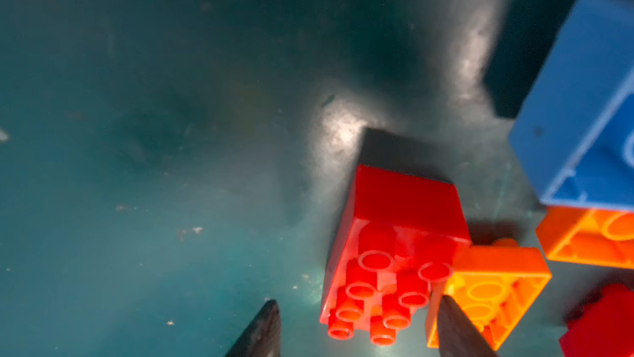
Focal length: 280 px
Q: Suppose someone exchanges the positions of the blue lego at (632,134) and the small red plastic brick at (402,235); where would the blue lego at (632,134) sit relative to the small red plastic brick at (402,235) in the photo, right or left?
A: left
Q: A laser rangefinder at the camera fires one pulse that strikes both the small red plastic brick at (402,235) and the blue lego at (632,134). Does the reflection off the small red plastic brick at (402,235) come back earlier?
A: no
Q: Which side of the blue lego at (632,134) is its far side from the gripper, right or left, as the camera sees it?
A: right
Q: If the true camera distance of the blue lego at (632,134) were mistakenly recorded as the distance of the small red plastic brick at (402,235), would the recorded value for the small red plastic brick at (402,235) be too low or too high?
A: too low
